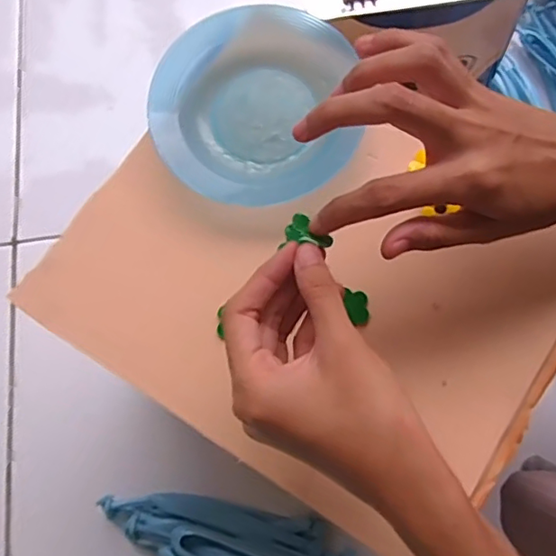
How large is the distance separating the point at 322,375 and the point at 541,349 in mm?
147

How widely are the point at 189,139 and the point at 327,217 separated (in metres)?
0.128

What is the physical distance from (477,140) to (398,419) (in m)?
0.123

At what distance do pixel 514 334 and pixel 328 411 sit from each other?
14.0 cm

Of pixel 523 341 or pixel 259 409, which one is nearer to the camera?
pixel 259 409

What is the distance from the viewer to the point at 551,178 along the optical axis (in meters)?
0.243

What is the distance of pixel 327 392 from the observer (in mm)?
237

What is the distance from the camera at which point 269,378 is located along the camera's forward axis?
0.246m

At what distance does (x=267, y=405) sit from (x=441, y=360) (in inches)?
4.88

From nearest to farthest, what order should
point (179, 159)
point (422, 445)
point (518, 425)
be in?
point (422, 445) → point (518, 425) → point (179, 159)

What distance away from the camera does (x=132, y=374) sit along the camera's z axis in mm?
342

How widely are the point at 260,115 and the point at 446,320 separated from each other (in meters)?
0.171

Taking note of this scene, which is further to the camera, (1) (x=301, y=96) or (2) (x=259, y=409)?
(1) (x=301, y=96)

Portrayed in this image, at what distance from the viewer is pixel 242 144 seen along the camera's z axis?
0.353 m

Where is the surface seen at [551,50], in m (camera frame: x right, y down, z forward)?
(0.296, -0.247, 0.556)

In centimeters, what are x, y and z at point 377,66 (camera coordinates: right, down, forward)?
(4.2, -9.1, 23.0)

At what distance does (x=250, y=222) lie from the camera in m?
0.352

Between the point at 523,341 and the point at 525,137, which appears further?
the point at 523,341

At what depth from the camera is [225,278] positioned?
0.348 metres

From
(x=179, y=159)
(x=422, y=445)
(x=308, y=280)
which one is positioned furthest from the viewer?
(x=179, y=159)

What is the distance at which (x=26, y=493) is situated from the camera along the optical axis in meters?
0.586

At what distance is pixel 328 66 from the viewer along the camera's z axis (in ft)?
1.142

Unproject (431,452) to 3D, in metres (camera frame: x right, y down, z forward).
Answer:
(0.063, 0.070, 0.232)
